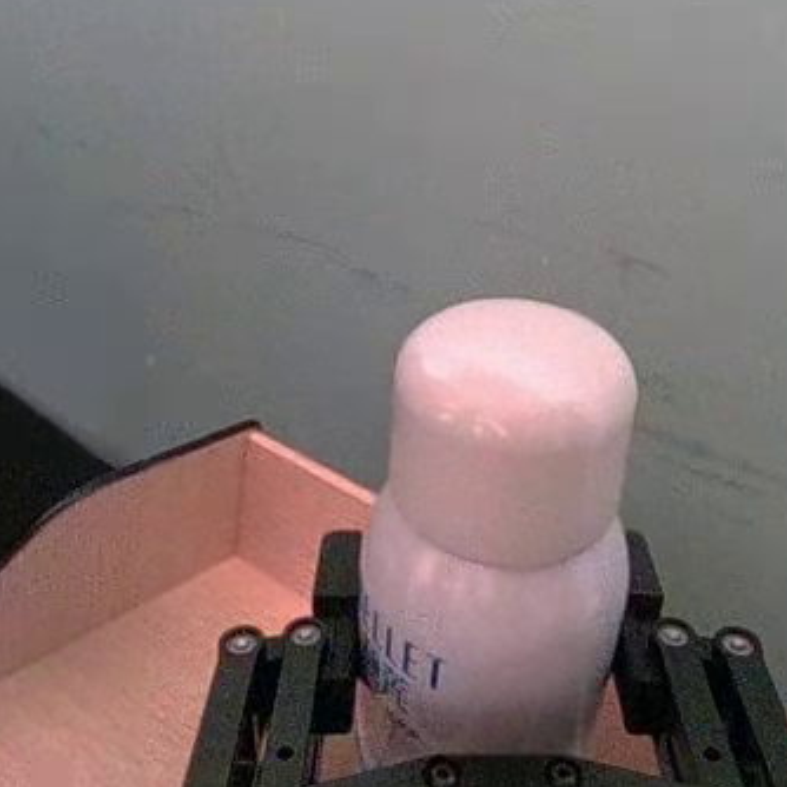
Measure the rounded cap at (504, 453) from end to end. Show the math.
Real span ≈ 3.6 cm
Opposite edges: (488, 564), (528, 303)
Span in the image = √((528 − 488)² + (564 − 303)²) = 264 px
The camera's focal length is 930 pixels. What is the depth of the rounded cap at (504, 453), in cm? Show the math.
Depth = focal length × real span / span in the image = 930 × 3.6 / 264 = 12.7 cm
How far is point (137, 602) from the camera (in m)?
0.323
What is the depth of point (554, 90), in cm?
34.0
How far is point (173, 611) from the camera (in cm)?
32.4
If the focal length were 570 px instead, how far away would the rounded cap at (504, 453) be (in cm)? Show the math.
Depth = focal length × real span / span in the image = 570 × 3.6 / 264 = 7.8 cm
